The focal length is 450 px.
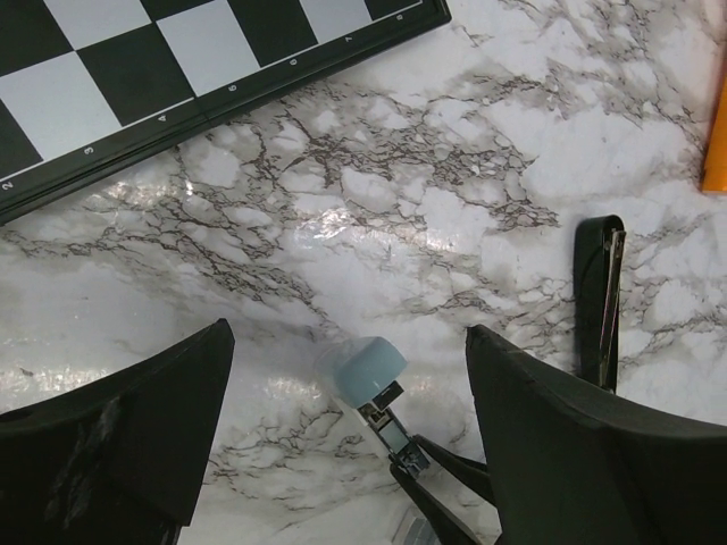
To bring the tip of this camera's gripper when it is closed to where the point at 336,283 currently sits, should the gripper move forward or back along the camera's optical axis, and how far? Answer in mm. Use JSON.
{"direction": "forward", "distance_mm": 130}

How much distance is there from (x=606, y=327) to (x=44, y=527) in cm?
36.7

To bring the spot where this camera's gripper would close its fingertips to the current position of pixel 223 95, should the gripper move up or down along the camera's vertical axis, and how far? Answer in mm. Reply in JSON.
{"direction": "up", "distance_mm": 109}

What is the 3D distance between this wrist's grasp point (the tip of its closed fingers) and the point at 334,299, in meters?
0.131

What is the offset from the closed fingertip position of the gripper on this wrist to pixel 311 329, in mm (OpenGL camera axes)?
(-27, -13, -127)

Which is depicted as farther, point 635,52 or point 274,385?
point 635,52

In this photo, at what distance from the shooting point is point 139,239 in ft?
0.758

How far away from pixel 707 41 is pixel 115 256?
0.505 m

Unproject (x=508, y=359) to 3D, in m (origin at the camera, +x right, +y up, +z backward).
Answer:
(0.035, -0.020, -0.108)

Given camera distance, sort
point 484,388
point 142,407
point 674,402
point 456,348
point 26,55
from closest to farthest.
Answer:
point 142,407, point 484,388, point 26,55, point 456,348, point 674,402

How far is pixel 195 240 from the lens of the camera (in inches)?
9.54

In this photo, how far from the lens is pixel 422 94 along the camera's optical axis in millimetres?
287

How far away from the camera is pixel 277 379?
0.271 meters

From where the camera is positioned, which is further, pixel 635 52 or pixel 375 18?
pixel 635 52

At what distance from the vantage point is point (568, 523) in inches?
3.02

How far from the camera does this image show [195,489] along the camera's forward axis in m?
0.118

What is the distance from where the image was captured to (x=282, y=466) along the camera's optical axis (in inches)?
10.99

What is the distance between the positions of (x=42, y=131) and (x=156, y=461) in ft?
0.559

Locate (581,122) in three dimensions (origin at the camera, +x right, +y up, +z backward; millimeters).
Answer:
(168, 122, -345)

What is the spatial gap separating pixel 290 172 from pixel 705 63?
0.399 metres

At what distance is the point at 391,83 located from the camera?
277 mm

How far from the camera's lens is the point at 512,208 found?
0.328 m

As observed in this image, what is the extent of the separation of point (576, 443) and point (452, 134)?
10.23 inches

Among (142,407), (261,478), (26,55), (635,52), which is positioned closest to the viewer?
(142,407)

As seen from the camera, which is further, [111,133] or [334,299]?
[334,299]

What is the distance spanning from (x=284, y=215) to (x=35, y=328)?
13.8cm

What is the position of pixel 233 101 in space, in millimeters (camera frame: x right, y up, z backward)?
(-67, 88, -221)
